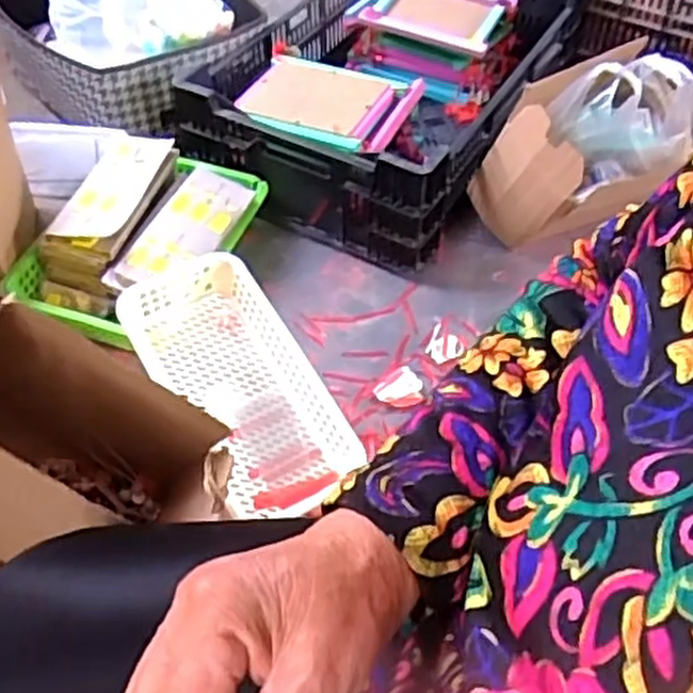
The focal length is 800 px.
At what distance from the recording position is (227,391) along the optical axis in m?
0.780

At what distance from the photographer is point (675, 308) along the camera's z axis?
0.806ft

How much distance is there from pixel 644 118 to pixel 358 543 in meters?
0.959

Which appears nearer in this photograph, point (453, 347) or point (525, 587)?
point (525, 587)

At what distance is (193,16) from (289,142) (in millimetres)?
338

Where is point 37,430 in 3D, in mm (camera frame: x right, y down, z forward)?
(-254, 67, 667)

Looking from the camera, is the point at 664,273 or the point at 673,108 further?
the point at 673,108

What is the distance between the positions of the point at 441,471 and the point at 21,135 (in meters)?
1.080

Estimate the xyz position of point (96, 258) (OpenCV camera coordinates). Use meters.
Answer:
(-0.311, -0.111, 0.995)

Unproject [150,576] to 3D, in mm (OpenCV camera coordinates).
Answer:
(-102, 119, 427)

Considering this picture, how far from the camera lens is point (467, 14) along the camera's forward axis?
51.84 inches

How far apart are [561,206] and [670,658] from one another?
885 mm

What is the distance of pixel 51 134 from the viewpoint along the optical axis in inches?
46.96

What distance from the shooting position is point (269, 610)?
27.3cm

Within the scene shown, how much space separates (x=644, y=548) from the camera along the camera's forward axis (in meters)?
0.224

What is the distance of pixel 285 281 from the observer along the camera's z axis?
111.2 cm

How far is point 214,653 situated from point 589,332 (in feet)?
0.521

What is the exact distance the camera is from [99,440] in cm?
65.4

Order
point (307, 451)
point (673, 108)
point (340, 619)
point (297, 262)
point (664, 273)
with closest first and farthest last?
point (664, 273) < point (340, 619) < point (307, 451) < point (673, 108) < point (297, 262)

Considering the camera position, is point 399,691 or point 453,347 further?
point 453,347

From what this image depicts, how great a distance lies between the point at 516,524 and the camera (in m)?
0.268

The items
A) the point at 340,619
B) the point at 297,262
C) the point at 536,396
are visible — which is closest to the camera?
the point at 340,619

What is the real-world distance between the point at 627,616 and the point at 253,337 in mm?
615
